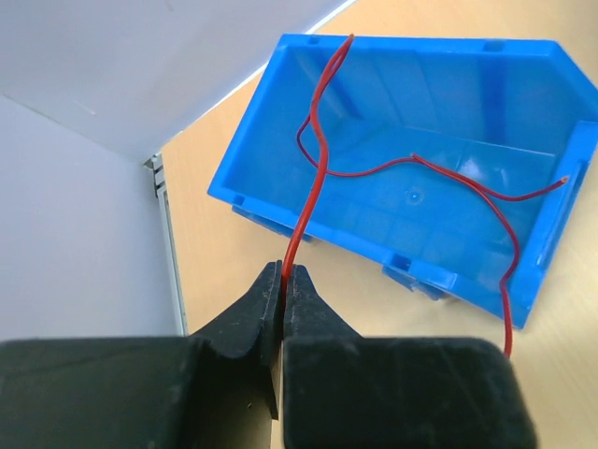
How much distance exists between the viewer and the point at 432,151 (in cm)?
32.9

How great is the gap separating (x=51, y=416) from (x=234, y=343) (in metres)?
0.04

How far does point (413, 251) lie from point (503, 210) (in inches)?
3.03

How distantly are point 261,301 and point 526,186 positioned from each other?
0.882 feet

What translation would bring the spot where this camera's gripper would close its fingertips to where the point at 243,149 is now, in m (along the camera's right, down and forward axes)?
(-0.042, -0.083, 0.152)

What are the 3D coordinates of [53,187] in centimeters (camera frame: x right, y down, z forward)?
(-28.7, -4.9, 41.9)

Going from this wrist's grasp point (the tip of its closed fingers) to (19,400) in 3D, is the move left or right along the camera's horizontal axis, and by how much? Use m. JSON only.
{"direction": "left", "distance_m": 0.018}

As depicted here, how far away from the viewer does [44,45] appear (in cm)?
38.6

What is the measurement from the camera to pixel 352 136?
0.38m

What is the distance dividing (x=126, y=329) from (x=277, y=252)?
0.19 meters

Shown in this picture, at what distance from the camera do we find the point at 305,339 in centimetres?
3.5

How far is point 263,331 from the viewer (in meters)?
0.08

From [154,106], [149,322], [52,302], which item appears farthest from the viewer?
[154,106]

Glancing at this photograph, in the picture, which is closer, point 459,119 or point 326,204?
point 459,119

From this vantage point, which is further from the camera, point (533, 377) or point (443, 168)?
point (443, 168)

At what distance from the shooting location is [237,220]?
427mm

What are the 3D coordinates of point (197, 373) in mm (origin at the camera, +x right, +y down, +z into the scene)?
(-11, 15, 37)

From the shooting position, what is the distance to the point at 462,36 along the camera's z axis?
0.35 m

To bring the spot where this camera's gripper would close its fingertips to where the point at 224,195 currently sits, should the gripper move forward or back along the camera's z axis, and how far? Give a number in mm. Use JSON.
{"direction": "forward", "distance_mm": 139}

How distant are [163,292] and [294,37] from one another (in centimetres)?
34.9

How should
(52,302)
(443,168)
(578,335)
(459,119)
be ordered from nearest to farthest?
(578,335) → (459,119) → (443,168) → (52,302)

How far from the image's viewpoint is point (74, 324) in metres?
0.36

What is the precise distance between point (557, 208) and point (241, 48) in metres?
0.40

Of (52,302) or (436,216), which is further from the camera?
(52,302)

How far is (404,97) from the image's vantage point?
30.0cm

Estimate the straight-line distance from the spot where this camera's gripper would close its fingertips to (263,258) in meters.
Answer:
0.25

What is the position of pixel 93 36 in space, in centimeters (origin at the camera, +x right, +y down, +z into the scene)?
(-22.6, -21.1, 39.4)
